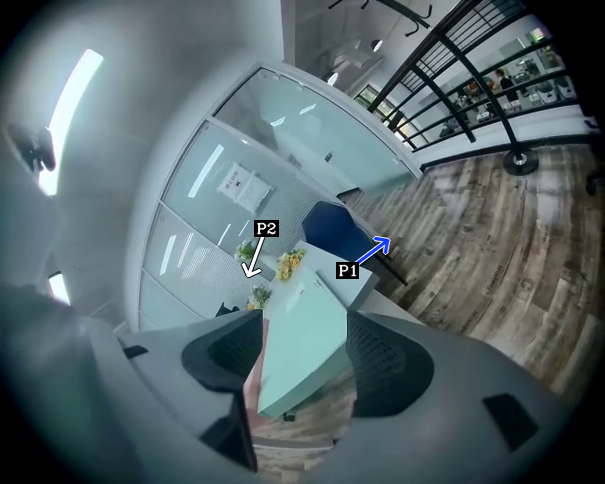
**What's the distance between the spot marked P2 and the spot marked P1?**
Estimated: 1.55m.

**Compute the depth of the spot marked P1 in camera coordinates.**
Roughly 1.34m from the viewpoint.

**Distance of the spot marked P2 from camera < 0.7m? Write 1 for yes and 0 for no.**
0

